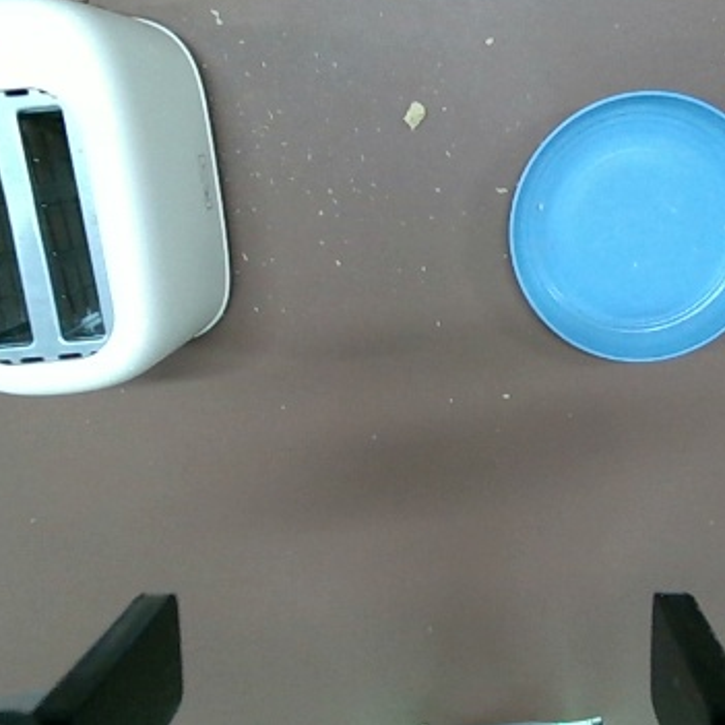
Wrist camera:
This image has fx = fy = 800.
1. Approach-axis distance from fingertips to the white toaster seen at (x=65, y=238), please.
about 0.311 m
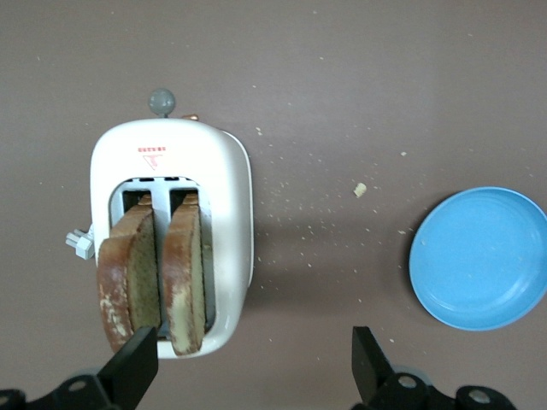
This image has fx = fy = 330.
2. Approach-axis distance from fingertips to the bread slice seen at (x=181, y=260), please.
about 0.059 m
